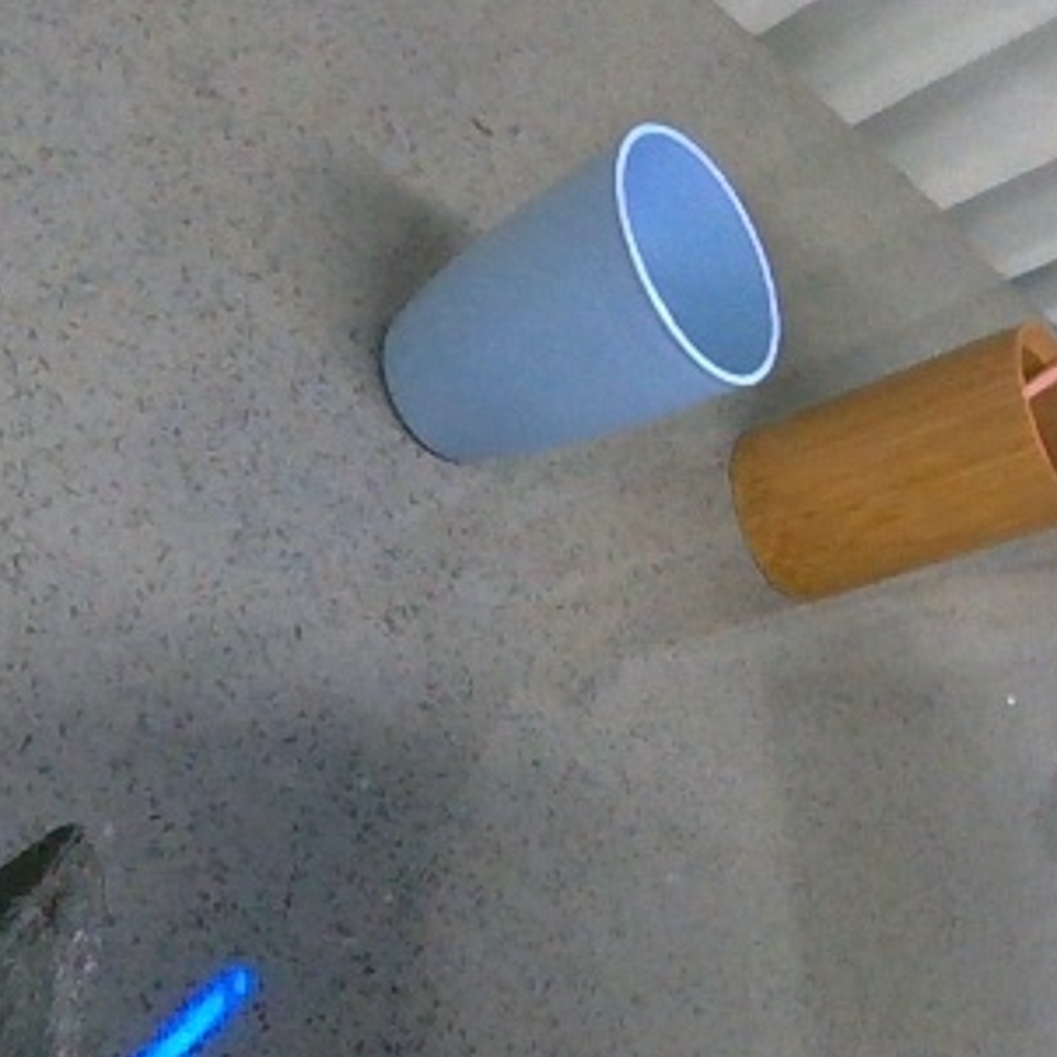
> What's the minimum gripper opening that fits around the blue cup in centimeters? Roughly is fine.
About 7 cm.
> Roughly how long would you say the blue cup is in centimeters? Roughly is fine.
About 12 cm.
